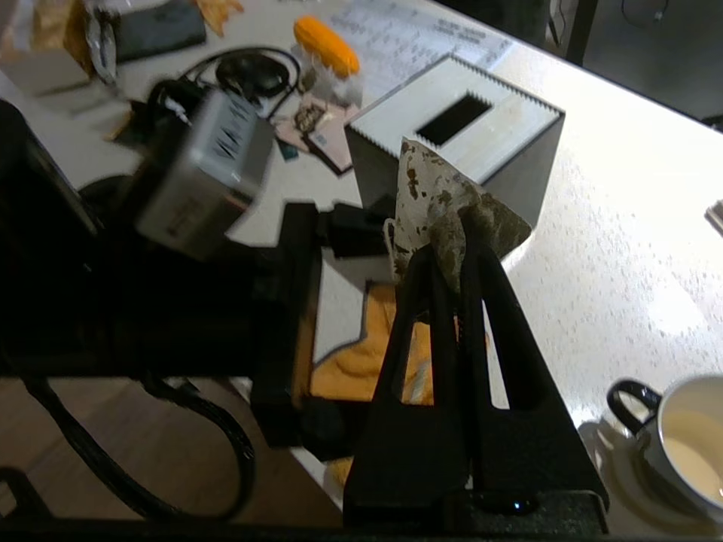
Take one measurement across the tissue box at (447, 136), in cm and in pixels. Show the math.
True span ~ 18.3 cm
Endpoints: (347, 124), (555, 149)
Span in the image = sqrt((555 - 347)**2 + (149 - 124)**2) = 209 px
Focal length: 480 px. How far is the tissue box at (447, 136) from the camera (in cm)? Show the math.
Distance = focal length * true span / span in the image = 480 * 18.3 / 209 = 42.0 cm
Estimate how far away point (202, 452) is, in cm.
126.9
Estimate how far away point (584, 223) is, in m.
0.53
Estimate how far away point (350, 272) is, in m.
0.52
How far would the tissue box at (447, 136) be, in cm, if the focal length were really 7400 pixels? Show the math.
Distance = focal length * true span / span in the image = 7400 * 18.3 / 209 = 647.9 cm
